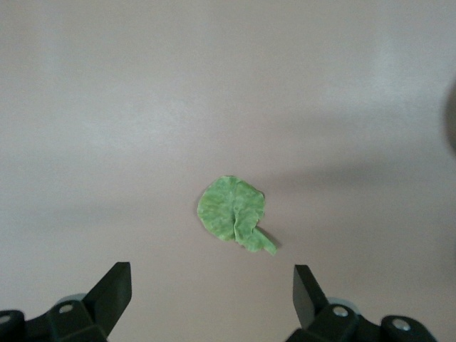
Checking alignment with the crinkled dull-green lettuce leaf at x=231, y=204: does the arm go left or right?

right

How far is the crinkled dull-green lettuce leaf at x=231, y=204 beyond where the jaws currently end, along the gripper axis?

~29.1 cm

